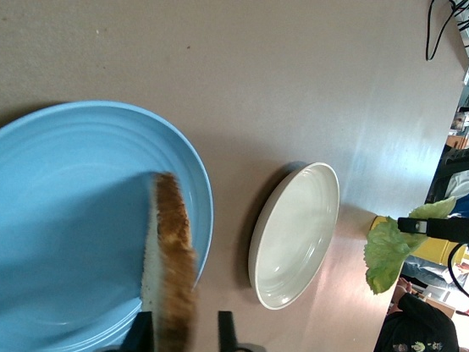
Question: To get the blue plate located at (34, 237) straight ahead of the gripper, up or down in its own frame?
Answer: up

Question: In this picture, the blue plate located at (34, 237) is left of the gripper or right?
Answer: left

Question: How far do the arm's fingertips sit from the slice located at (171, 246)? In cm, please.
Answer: approx. 4.4 cm

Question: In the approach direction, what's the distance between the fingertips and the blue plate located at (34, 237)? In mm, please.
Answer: approx. 36 mm

